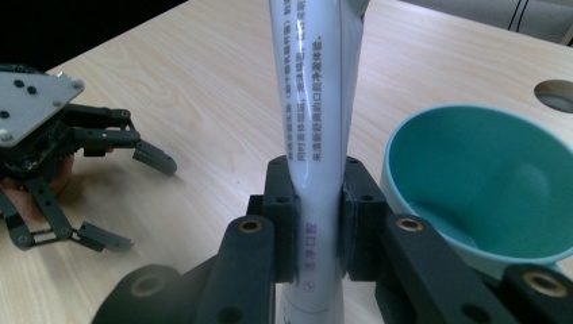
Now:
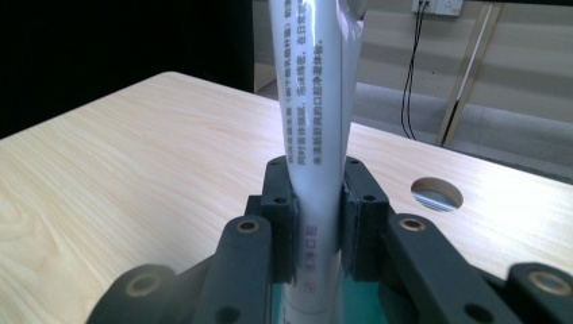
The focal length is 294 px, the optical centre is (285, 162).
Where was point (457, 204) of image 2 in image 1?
out of view
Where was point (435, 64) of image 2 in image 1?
out of view
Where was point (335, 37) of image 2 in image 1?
moved
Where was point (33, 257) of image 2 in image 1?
[182, 121]
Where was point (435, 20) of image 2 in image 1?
out of view
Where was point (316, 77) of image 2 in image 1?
moved
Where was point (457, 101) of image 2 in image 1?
out of view
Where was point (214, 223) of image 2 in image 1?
hidden
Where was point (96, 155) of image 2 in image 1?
[212, 45]
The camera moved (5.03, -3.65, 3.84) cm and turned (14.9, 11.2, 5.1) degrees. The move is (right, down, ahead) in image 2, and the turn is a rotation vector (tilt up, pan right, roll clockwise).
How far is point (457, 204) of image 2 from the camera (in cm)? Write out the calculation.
Same point in image 1: out of view, so can't triangulate
Estimated depth ≈ 30.1 cm
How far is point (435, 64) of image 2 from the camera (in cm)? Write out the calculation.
Same point in image 1: out of view, so can't triangulate
Estimated depth ≈ 126.0 cm
